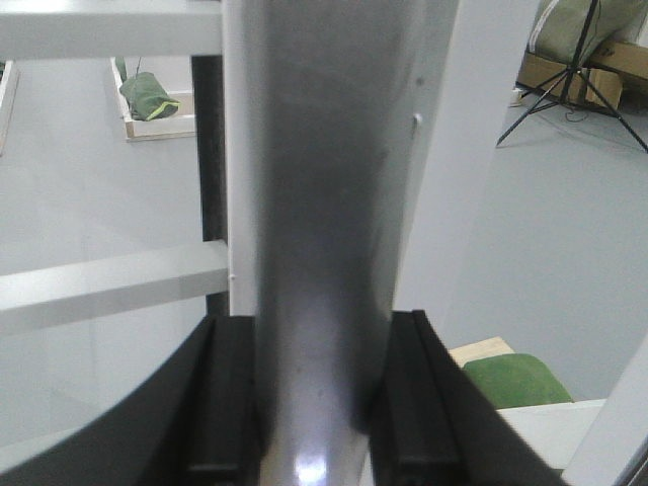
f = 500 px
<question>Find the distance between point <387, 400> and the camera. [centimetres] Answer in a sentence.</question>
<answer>Point <387, 400> lies at roughly 9 centimetres from the camera.</answer>
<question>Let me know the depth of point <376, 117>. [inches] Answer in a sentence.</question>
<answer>The range from the camera to point <376, 117> is 3 inches.</answer>
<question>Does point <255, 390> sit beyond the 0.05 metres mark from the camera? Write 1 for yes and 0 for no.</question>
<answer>1</answer>
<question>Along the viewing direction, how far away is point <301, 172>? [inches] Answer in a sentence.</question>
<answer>The range from the camera to point <301, 172> is 3 inches.</answer>
